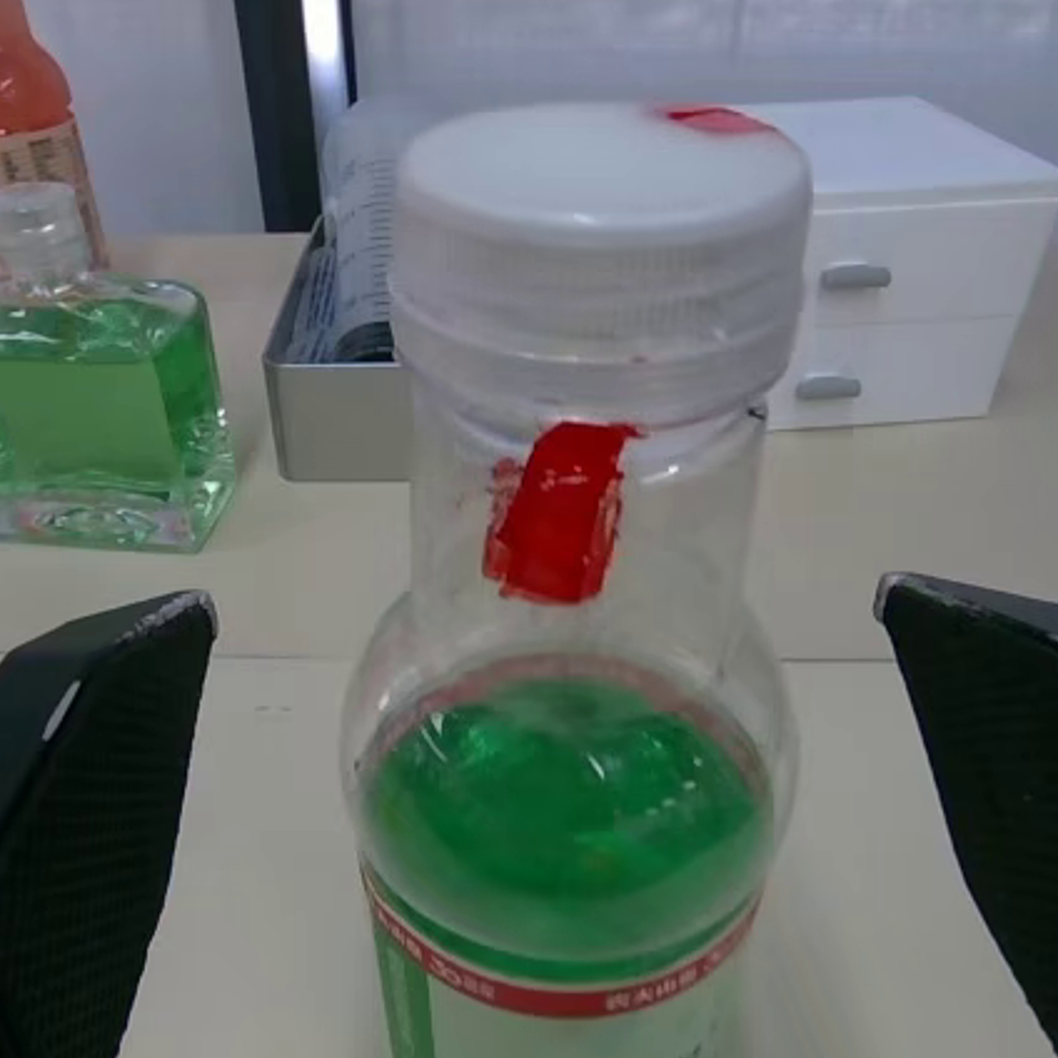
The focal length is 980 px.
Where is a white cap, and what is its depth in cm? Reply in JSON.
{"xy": [585, 233], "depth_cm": 7.1}
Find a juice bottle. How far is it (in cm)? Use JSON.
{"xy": [1, 96], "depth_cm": 44.0}
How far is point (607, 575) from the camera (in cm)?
9.4
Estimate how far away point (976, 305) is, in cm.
38.6
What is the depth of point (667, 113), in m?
0.087
